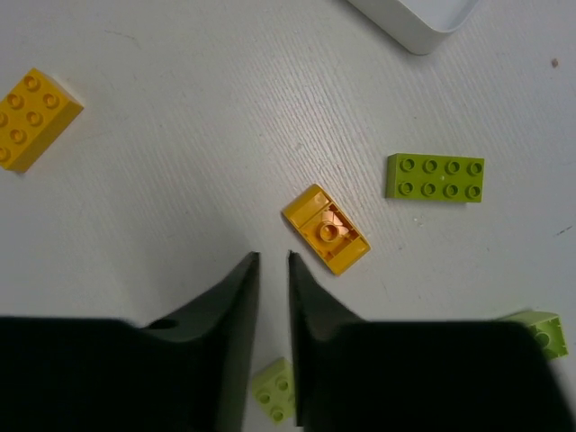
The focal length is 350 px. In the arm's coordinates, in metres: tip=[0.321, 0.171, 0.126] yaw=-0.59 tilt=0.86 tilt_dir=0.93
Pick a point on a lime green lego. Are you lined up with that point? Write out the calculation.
Lime green lego: pixel (428, 177)
Going straight down, the gripper lands at: (270, 239)
Offset right in the picture: about 0.109 m
Offset up in the picture: about 0.045 m
Picture right, in the arm's axes = (cos(yaw), sin(yaw)) = (cos(-0.59), sin(-0.59)) = (0.831, -0.556)
Picture up, in the arm's axes = (-sin(yaw), cos(yaw)) = (0.556, 0.831)
Move = offset right * picture right + offset up * picture up = 0.109 * (0.831, -0.556) + 0.045 * (0.556, 0.831) = (0.116, -0.023) m
New position = tip + move = (0.321, 0.171) + (0.116, -0.023) = (0.437, 0.148) m
Distance to move = sqrt(0.116^2 + (-0.023)^2) = 0.118 m
Lined up (within 0.02 m)? 0.118 >= 0.02, so no
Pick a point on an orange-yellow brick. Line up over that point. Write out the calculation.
Orange-yellow brick: pixel (37, 110)
Going straight down, the gripper lands at: (270, 239)
Offset right in the picture: about -0.156 m
Offset up in the picture: about 0.086 m
Picture right, in the arm's axes = (cos(yaw), sin(yaw)) = (cos(-0.59), sin(-0.59)) = (0.831, -0.556)
Picture up, in the arm's axes = (-sin(yaw), cos(yaw)) = (0.556, 0.831)
Move = offset right * picture right + offset up * picture up = -0.156 * (0.831, -0.556) + 0.086 * (0.556, 0.831) = (-0.082, 0.158) m
New position = tip + move = (0.321, 0.171) + (-0.082, 0.158) = (0.239, 0.329) m
Distance to move = sqrt((-0.082)^2 + 0.158^2) = 0.178 m
Already lined up (within 0.02 m)? 0.178 >= 0.02, so no
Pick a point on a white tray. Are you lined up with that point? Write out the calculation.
White tray: pixel (418, 22)
Going straight down, the gripper lands at: (270, 239)
Offset right in the picture: about 0.093 m
Offset up in the picture: about 0.143 m
Picture right, in the arm's axes = (cos(yaw), sin(yaw)) = (cos(-0.59), sin(-0.59)) = (0.831, -0.556)
Picture up, in the arm's axes = (-sin(yaw), cos(yaw)) = (0.556, 0.831)
Move = offset right * picture right + offset up * picture up = 0.093 * (0.831, -0.556) + 0.143 * (0.556, 0.831) = (0.157, 0.067) m
New position = tip + move = (0.321, 0.171) + (0.157, 0.067) = (0.478, 0.238) m
Distance to move = sqrt(0.157^2 + 0.067^2) = 0.171 m
Lined up (within 0.02 m)? 0.171 >= 0.02, so no
